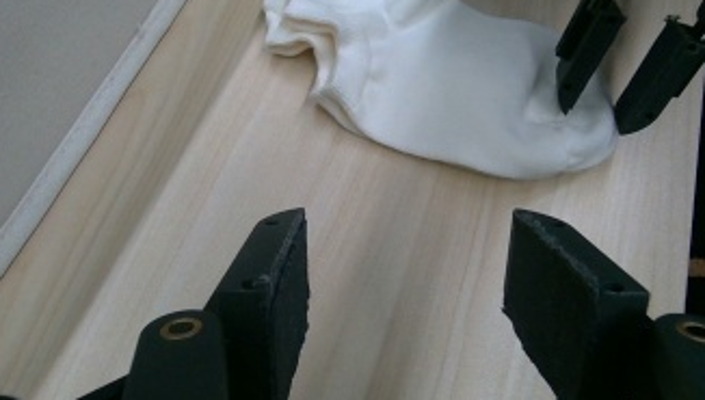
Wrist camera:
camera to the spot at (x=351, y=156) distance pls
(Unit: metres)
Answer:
approximately 0.196 m
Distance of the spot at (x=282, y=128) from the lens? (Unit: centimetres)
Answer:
approximately 20.0 cm
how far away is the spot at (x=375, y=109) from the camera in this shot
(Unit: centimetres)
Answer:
approximately 20.4 cm
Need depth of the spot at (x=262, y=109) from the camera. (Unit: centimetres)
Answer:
approximately 20.3 cm
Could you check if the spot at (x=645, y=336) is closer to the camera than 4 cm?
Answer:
no
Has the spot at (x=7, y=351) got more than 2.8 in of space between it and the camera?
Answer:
yes
